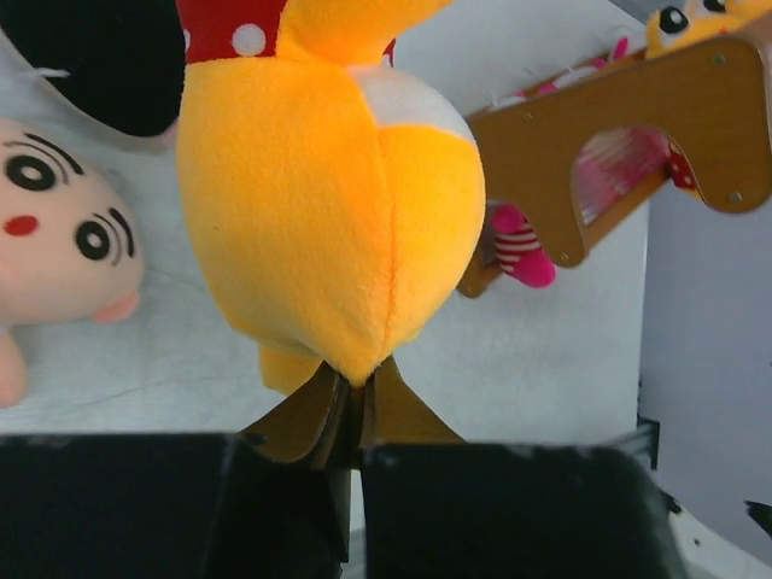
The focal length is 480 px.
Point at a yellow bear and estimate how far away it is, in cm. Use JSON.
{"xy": [326, 205], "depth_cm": 10.3}
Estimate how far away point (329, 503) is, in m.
0.068
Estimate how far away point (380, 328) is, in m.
0.107
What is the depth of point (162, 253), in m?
0.369
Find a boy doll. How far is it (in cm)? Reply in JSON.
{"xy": [54, 240], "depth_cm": 24.7}
